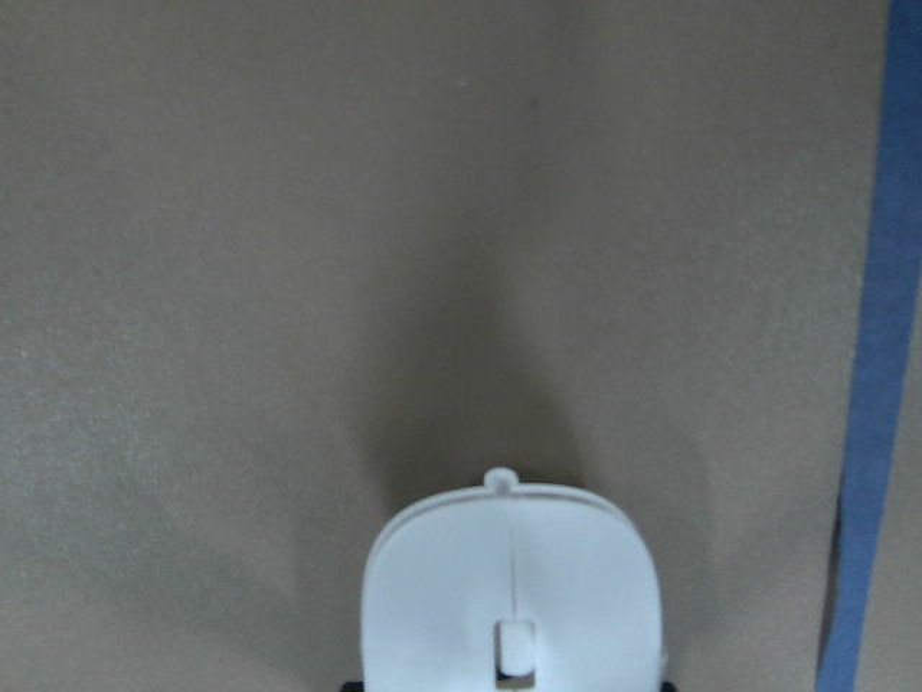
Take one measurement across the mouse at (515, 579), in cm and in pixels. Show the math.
Real size ~ 5.4 cm
Endpoints: (363, 579), (657, 579)
Size in the image = 657 - 363 = 294 px
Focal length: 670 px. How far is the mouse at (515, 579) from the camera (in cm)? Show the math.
Depth = focal length * real size / size in the image = 670 * 5.4 / 294 = 12.3 cm
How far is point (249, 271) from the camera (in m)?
0.109
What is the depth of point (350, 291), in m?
0.112
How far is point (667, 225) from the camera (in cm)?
10.9
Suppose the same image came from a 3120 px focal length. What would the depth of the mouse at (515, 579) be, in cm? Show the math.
Depth = focal length * real size / size in the image = 3120 * 5.4 / 294 = 57.3 cm
